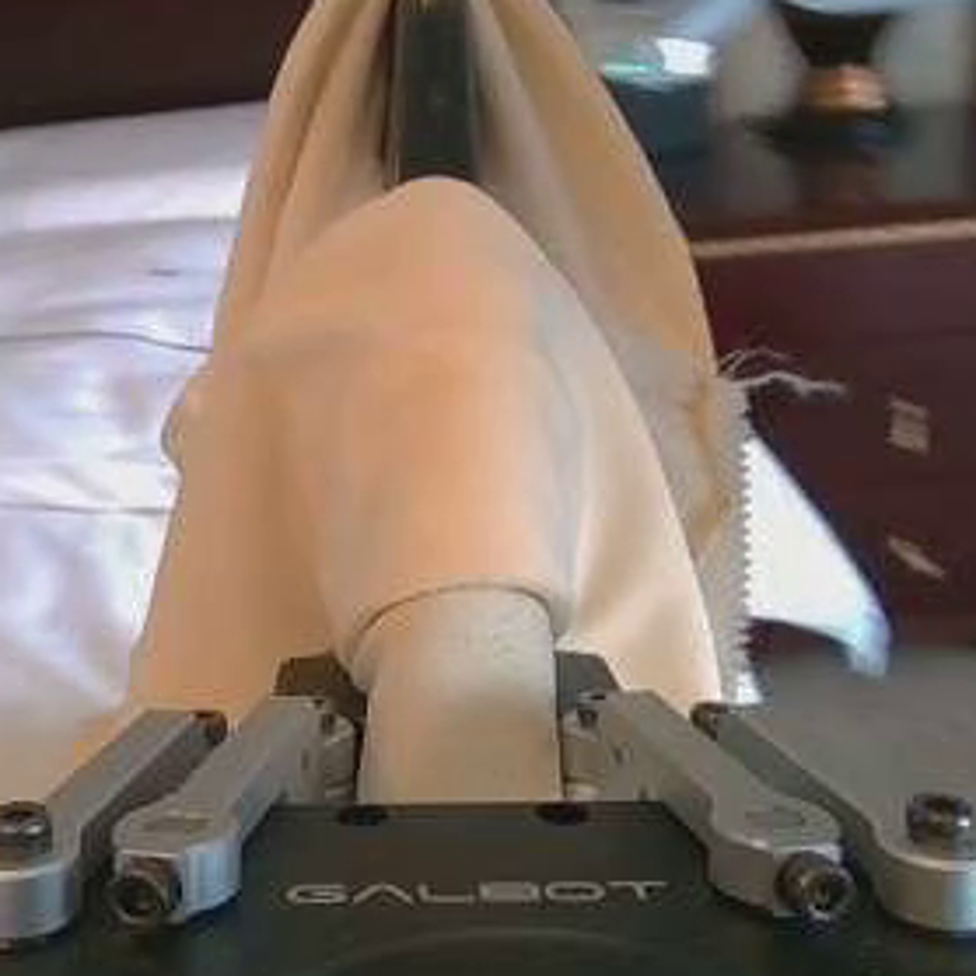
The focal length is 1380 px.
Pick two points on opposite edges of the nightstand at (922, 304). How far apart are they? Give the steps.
True span ≈ 60.8 cm
Edges: (881, 590), (951, 109)
Span in the image = sqrt((951 - 881)^2 + (590 - 109)^2) = 486 px
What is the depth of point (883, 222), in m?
1.447
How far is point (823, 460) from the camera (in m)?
1.552
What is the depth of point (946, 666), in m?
1.640
